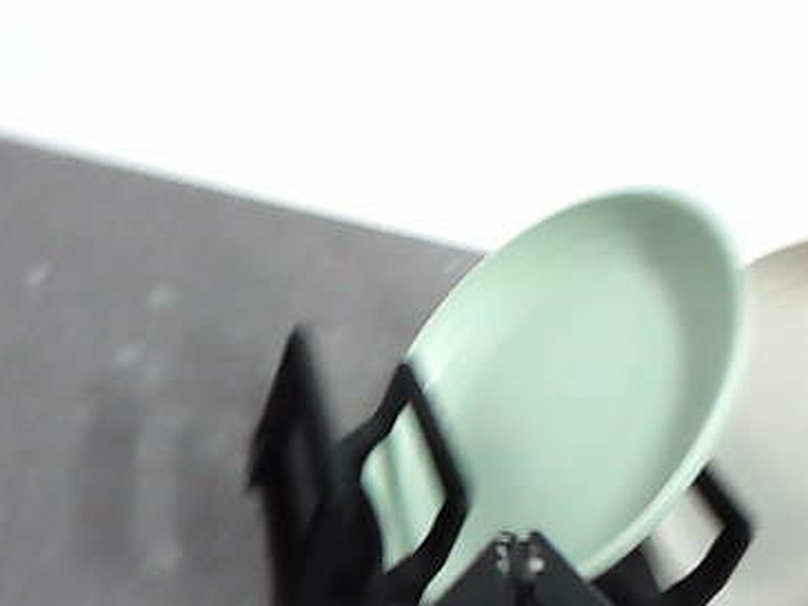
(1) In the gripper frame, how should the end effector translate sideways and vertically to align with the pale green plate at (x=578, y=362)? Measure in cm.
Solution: 2.7 centimeters to the right, 8.7 centimeters down
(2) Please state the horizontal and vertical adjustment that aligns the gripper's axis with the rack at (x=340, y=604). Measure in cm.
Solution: 6.8 centimeters to the left, 14.9 centimeters down
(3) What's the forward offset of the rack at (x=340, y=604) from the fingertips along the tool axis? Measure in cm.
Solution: 21.3 centimeters
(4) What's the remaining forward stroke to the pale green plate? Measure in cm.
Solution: 31.0 centimeters
